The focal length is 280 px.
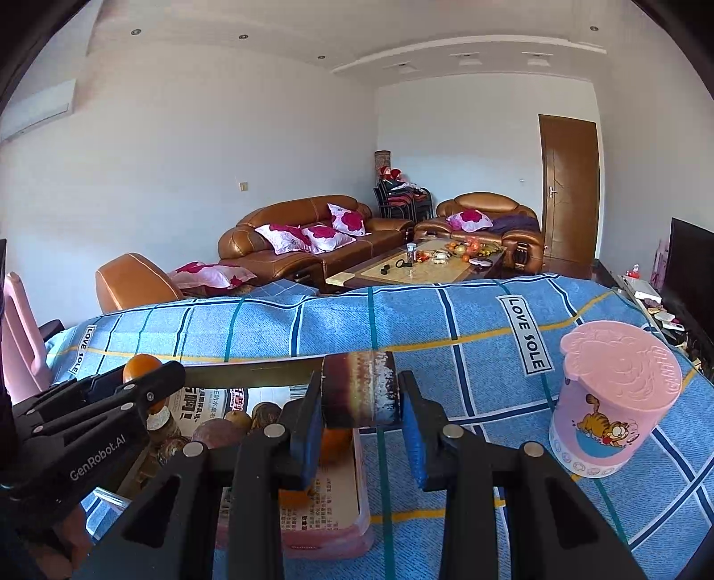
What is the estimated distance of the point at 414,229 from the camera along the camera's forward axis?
3249 mm

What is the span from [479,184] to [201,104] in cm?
368.1

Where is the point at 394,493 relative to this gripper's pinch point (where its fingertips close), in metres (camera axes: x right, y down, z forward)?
(0.022, 0.087, 0.021)

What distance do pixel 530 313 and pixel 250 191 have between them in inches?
111.98

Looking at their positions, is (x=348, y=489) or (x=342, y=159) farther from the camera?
(x=342, y=159)

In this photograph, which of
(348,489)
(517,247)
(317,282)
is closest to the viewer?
(348,489)

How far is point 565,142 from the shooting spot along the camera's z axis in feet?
8.161

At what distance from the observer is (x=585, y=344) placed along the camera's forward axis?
141 millimetres

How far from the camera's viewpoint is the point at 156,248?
5.978 ft

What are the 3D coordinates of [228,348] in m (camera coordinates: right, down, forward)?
(-0.144, 0.045, 0.273)

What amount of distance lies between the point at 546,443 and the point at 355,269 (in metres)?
1.552

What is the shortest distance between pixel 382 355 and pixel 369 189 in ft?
14.241

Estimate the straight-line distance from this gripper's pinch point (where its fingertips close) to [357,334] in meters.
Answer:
0.142

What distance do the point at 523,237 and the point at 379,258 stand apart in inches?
71.60

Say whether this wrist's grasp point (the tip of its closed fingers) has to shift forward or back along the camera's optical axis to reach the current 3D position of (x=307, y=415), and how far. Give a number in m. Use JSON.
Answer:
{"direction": "back", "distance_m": 0.042}

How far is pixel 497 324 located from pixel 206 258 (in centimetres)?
258.9

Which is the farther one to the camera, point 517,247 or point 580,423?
point 517,247

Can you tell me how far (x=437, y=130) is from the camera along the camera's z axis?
3.437 meters

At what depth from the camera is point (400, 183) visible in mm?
3632

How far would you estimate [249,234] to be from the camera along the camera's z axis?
2236mm

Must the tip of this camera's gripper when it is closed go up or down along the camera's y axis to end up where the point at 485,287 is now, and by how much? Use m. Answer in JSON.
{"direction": "up", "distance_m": 0.060}

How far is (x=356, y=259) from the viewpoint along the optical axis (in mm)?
2469

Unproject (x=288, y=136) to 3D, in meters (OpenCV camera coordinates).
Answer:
(-0.831, -1.991, 2.667)

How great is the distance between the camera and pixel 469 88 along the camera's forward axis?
2.862m

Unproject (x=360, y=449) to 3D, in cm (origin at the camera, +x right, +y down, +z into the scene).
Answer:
(0.0, 7.8, 13.6)

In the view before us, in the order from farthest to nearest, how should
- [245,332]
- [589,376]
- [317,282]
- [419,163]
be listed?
[419,163] > [317,282] > [245,332] > [589,376]

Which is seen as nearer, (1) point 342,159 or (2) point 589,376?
(2) point 589,376
